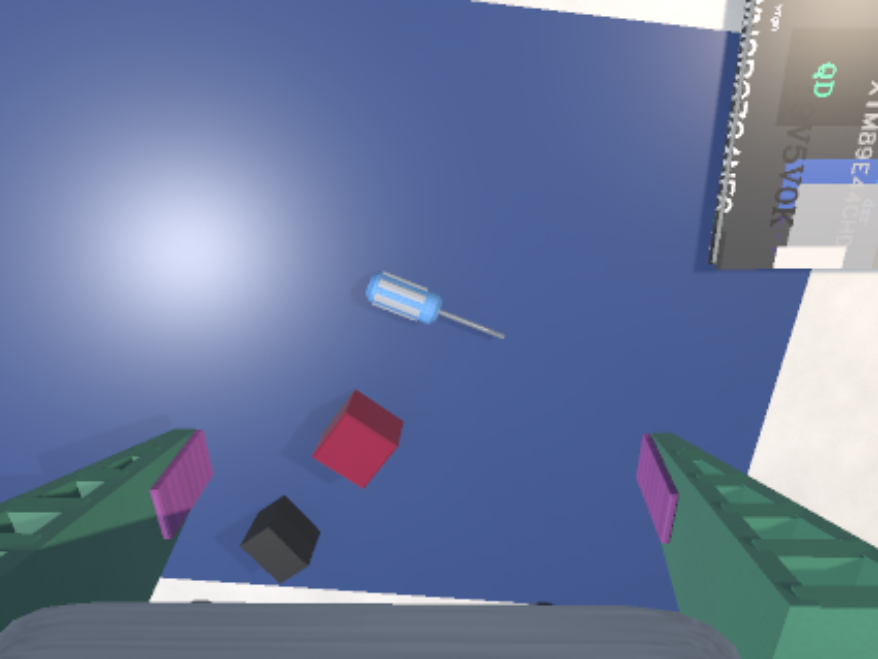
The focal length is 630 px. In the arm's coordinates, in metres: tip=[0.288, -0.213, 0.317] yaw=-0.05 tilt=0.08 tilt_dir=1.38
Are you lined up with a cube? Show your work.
Cube: at (358, 438)
Going straight down, the gripper lands at: (452, 244)
Error right in the image ≈ -0.053 m
Error up in the image ≈ -0.103 m
Image right, in the arm's axes = (cos(yaw), sin(yaw)) = (cos(-0.05), sin(-0.05)) = (0.999, -0.050)
Image up, in the arm's axes = (-sin(yaw), cos(yaw)) = (0.050, 0.999)
Move = error right × image right + error up × image up = -0.053 × (0.999, -0.050) + (-0.103) × (0.050, 0.999) = (-0.058, -0.100) m
Target = tip + move = (0.288, -0.213) + (-0.058, -0.100) = (0.230, -0.313) m
Distance to move = √((-0.058)² + (-0.100)²) = 0.116 m
Lined up (within 0.02 m)? 0.116 ≥ 0.02, so no
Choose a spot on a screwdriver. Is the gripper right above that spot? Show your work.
Screwdriver: at (412, 300)
Going straight down, the gripper lands at: (452, 244)
Error right in the image ≈ -0.022 m
Error up in the image ≈ -0.027 m
Image right, in the arm's axes = (cos(yaw), sin(yaw)) = (cos(-0.05), sin(-0.05)) = (0.999, -0.050)
Image up, in the arm's axes = (-sin(yaw), cos(yaw)) = (0.050, 0.999)
Move = error right × image right + error up × image up = -0.022 × (0.999, -0.050) + (-0.027) × (0.050, 0.999) = (-0.023, -0.026) m
Target = tip + move = (0.288, -0.213) + (-0.023, -0.026) = (0.265, -0.239) m
Distance to move = √((-0.023)² + (-0.026)²) = 0.035 m
Lined up (within 0.02 m)? 0.035 ≥ 0.02, so no
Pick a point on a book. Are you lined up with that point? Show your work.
Book: at (866, 137)
Going straight down, the gripper lands at: (452, 244)
Error right in the image ≈ 0.209 m
Error up in the image ≈ 0.058 m
Image right, in the arm's axes = (cos(yaw), sin(yaw)) = (cos(-0.05), sin(-0.05)) = (0.999, -0.050)
Image up, in the arm's axes = (-sin(yaw), cos(yaw)) = (0.050, 0.999)
Move = error right × image right + error up × image up = 0.209 × (0.999, -0.050) + 0.058 × (0.050, 0.999) = (0.212, 0.047) m
Target = tip + move = (0.288, -0.213) + (0.212, 0.047) = (0.500, -0.166) m
Distance to move = √(0.212² + 0.047²) = 0.217 m
Lined up (within 0.02 m)? 0.217 ≥ 0.02, so no
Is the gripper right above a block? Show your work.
Block: at (281, 540)
Going straight down, the gripper lands at: (452, 244)
Error right in the image ≈ -0.104 m
Error up in the image ≈ -0.171 m
Image right, in the arm's axes = (cos(yaw), sin(yaw)) = (cos(-0.05), sin(-0.05)) = (0.999, -0.050)
Image up, in the arm's axes = (-sin(yaw), cos(yaw)) = (0.050, 0.999)
Move = error right × image right + error up × image up = -0.104 × (0.999, -0.050) + (-0.171) × (0.050, 0.999) = (-0.112, -0.166) m
Target = tip + move = (0.288, -0.213) + (-0.112, -0.166) = (0.176, -0.379) m
Distance to move = √((-0.112)² + (-0.166)²) = 0.200 m
Lined up (within 0.02 m)? 0.200 ≥ 0.02, so no
